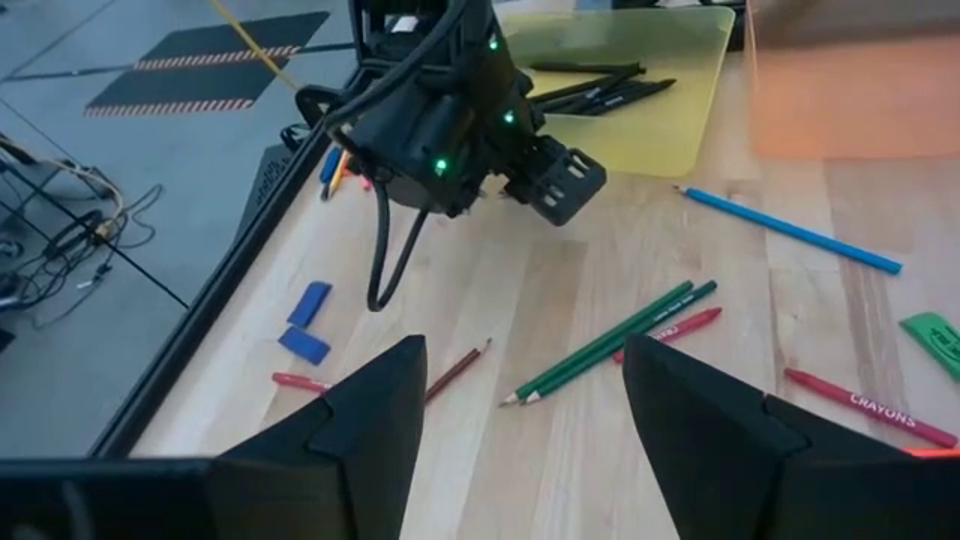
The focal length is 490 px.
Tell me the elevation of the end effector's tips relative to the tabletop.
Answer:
Approximately 23.4 cm
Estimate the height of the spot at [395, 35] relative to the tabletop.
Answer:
Approximately 20.9 cm
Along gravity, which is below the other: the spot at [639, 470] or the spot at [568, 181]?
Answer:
The spot at [639, 470]
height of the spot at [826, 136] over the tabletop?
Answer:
Approximately 2.4 cm
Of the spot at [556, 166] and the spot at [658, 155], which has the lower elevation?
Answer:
The spot at [658, 155]
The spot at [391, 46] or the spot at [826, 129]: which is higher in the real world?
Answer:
The spot at [391, 46]
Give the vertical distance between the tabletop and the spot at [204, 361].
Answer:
Approximately 0.0 cm
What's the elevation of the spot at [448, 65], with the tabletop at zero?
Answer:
Approximately 19.8 cm
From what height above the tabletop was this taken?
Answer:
Approximately 33.2 cm
